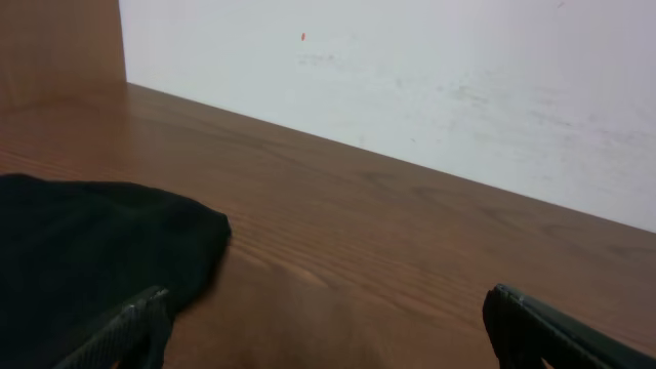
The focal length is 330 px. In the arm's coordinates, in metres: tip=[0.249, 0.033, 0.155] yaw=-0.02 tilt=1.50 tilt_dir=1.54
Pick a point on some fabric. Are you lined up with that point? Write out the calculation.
Fabric: at (104, 240)
Spot straight below the gripper: below the image
Error right in the image ≈ -0.150 m
Error up in the image ≈ 0.131 m
Image right, in the arm's axes = (cos(yaw), sin(yaw)) = (cos(-0.02), sin(-0.02)) = (1.000, -0.020)
Image up, in the arm's axes = (-sin(yaw), cos(yaw)) = (0.020, 1.000)
Move = error right × image right + error up × image up = -0.150 × (1.000, -0.020) + 0.131 × (0.020, 1.000) = (-0.147, 0.134) m
Goal = tip + move = (0.249, 0.033) + (-0.147, 0.134) = (0.102, 0.167) m
Length of the move = √((-0.147)² + 0.134²) = 0.199 m
Lined up (within 0.02 m)? 0.199 ≥ 0.02, so no
